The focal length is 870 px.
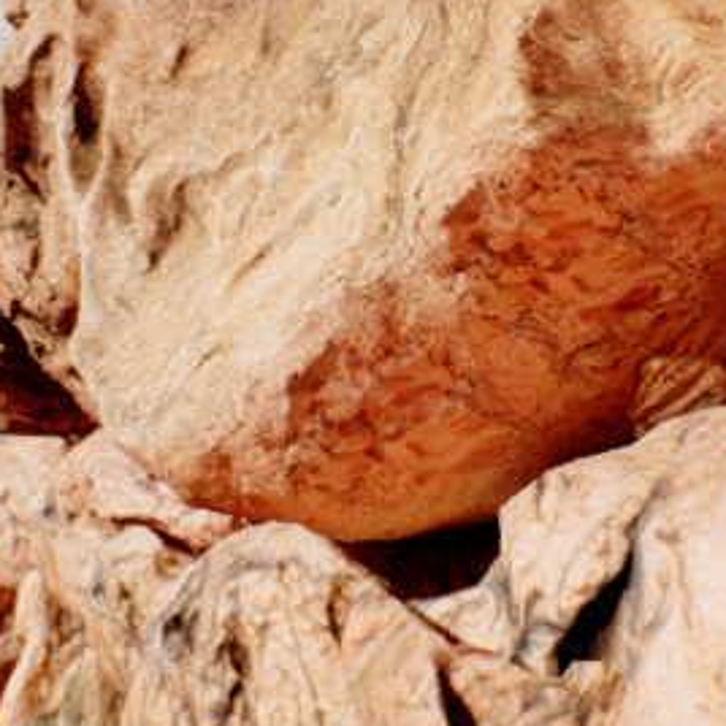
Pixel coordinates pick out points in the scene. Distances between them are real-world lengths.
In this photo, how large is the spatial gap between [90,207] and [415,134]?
624cm

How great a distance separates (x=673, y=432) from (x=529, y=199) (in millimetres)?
3924

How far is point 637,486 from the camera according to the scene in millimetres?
11243

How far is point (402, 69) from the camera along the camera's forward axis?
13.4 meters

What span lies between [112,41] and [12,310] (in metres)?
7.97

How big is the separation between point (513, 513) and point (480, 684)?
2.28 m

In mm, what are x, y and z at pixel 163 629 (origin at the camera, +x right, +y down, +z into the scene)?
(-3723, 4826, 17095)

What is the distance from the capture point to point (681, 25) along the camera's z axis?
12497 millimetres

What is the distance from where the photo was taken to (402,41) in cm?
1367

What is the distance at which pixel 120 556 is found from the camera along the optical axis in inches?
1165

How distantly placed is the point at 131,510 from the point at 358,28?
54.2 ft

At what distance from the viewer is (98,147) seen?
16.1 metres

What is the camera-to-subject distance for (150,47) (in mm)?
16275

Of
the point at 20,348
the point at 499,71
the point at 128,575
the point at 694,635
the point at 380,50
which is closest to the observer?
the point at 694,635

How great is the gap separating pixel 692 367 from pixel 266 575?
7.78 meters

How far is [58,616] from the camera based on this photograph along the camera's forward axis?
41989 millimetres

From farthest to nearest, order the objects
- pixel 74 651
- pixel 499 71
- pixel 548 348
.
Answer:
pixel 74 651 > pixel 548 348 > pixel 499 71

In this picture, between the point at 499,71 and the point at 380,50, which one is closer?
the point at 499,71

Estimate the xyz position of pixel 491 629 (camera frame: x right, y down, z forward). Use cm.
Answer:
(181, 366, 1295)

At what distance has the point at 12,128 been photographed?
55.6 ft

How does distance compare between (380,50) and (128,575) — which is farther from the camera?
(128,575)

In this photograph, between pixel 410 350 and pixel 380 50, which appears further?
pixel 380 50

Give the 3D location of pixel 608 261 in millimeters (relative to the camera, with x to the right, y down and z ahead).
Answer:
(3465, -1494, 12189)
